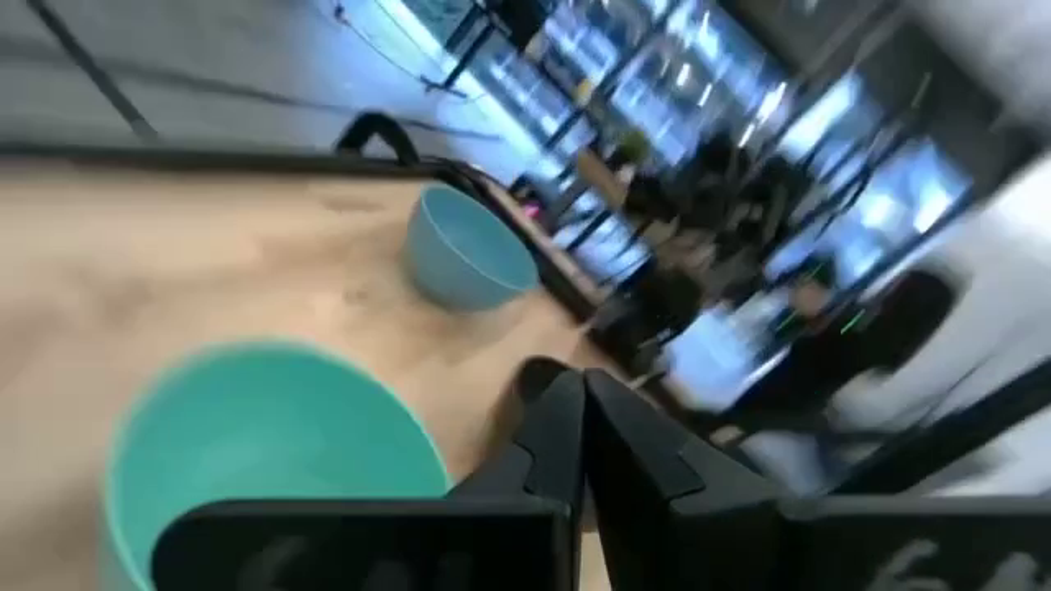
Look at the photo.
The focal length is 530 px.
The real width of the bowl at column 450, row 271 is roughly one hundred twenty-five millimetres.
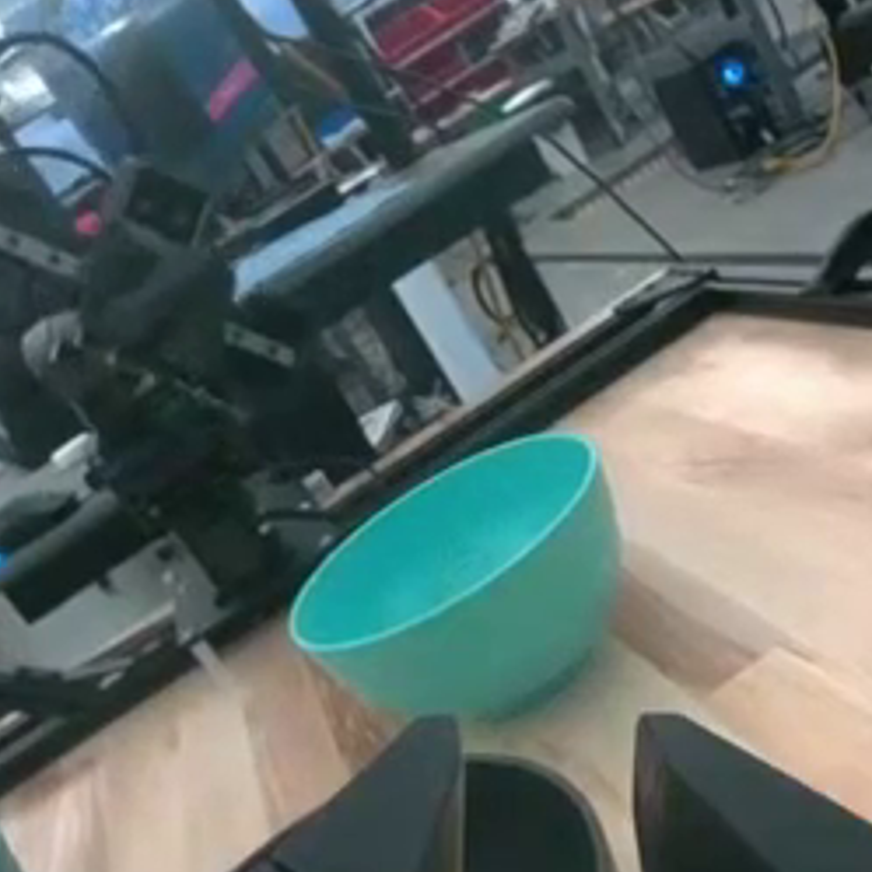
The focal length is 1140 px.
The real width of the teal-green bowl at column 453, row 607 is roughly one hundred twenty-four millimetres.
